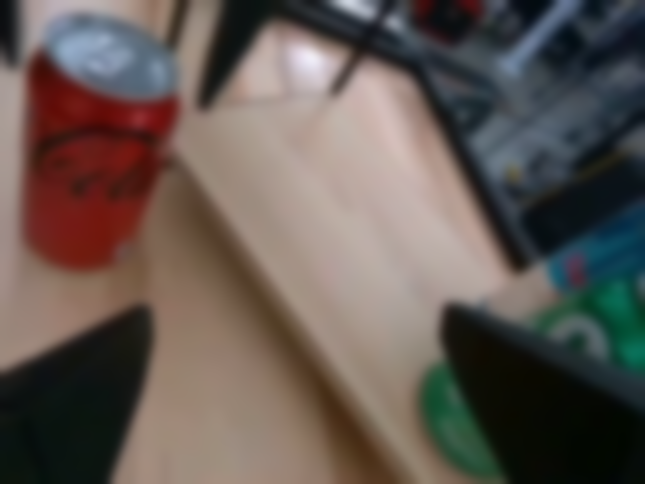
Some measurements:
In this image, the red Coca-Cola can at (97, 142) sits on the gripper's left.
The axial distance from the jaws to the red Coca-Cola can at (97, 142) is 8 centimetres.
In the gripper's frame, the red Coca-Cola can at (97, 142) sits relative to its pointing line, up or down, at 3 centimetres up.
